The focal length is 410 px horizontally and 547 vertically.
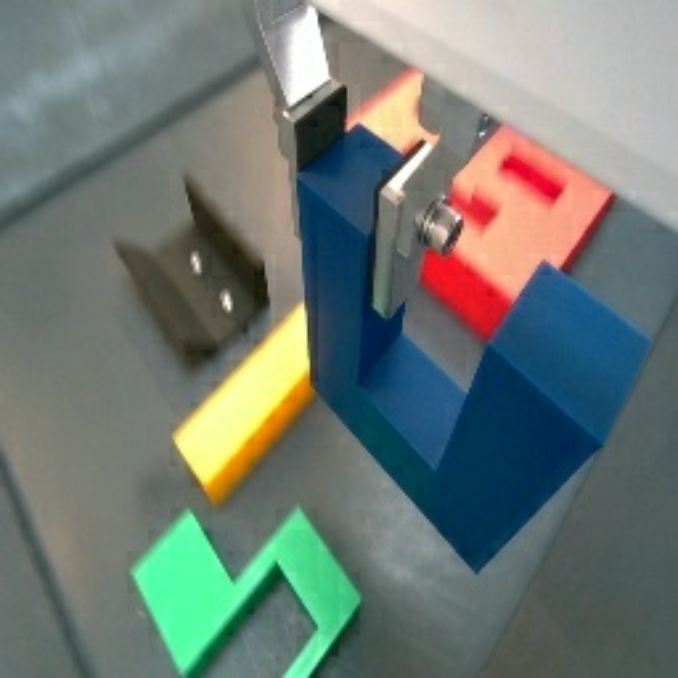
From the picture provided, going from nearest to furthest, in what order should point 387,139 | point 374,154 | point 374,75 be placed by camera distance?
point 374,154
point 387,139
point 374,75

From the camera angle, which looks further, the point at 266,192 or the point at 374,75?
the point at 374,75

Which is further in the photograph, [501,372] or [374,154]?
[374,154]

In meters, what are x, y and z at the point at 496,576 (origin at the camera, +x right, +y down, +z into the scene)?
(0.117, 0.127, 0.292)

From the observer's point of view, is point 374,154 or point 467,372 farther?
point 467,372

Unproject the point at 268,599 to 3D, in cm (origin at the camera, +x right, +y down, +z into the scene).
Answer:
(-4.3, 13.6, 28.4)

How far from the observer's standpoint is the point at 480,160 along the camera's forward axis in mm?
419

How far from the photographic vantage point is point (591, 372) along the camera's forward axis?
0.344 feet

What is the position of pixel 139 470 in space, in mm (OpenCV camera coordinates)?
(-152, 78, 325)

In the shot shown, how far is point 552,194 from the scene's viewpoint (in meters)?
0.407

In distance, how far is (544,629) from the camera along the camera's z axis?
262mm

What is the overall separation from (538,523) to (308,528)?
0.572ft

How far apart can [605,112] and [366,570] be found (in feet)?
0.910

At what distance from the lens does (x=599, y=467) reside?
31.3 cm

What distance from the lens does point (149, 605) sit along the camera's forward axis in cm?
25.6

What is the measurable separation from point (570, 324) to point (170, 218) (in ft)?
1.386

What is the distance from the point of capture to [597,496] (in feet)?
0.983

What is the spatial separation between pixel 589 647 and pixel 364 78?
0.528m

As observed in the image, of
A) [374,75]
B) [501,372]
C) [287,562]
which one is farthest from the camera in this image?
[374,75]

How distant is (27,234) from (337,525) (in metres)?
0.401

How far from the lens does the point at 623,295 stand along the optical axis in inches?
15.81

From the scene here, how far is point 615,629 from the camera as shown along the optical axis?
25.5cm

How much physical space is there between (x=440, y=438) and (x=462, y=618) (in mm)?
163
